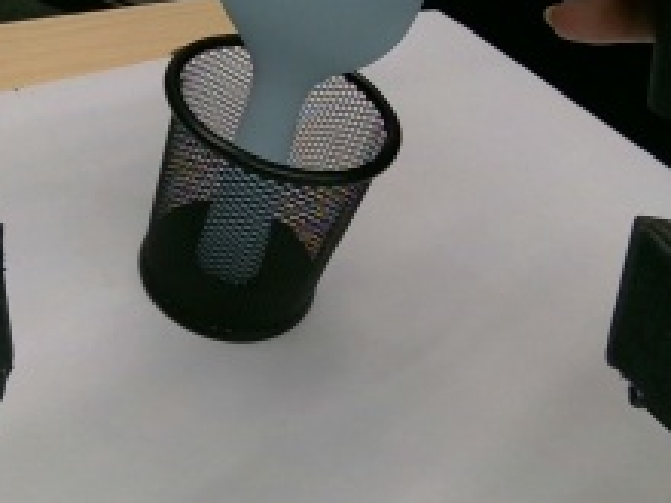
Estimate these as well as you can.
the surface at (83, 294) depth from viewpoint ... 274 mm.
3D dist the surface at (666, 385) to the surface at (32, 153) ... 312 mm.
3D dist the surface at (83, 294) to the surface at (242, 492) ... 107 mm.
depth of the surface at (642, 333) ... 92 mm.
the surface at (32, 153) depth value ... 321 mm.
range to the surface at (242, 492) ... 239 mm.
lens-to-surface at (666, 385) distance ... 88 mm.
